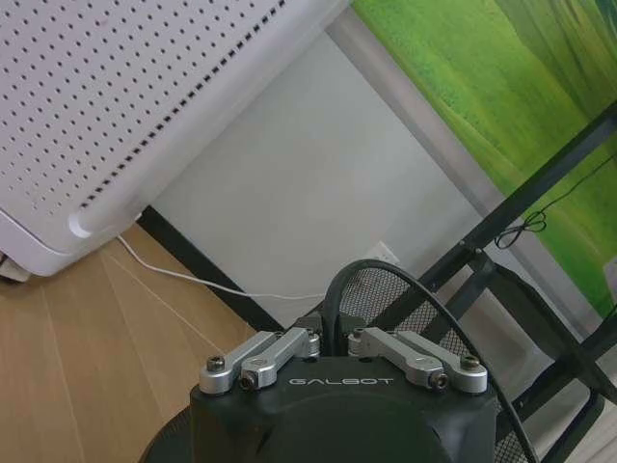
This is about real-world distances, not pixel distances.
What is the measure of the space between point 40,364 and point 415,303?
2.553ft

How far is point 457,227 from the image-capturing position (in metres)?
1.08

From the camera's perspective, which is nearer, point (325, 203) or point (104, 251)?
point (104, 251)

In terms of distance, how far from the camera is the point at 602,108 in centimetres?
104.1

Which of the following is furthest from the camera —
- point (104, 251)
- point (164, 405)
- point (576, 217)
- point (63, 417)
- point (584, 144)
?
point (576, 217)

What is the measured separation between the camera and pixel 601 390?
3.060ft

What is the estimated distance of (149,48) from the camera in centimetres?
43.7

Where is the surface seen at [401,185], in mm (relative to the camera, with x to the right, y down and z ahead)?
(249, -141, 1036)

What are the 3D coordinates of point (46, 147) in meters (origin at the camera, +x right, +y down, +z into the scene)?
(-0.316, -0.108, 0.451)

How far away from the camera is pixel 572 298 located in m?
1.17

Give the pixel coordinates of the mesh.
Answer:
[438,328]

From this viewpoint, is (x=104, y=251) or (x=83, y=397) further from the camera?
(x=104, y=251)

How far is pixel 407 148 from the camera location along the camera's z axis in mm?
1014

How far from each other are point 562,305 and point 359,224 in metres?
0.70

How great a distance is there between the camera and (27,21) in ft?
1.37

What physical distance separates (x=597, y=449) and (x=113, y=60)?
1511 millimetres

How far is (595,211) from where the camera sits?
110.8cm

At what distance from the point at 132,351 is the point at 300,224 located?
21.26 inches
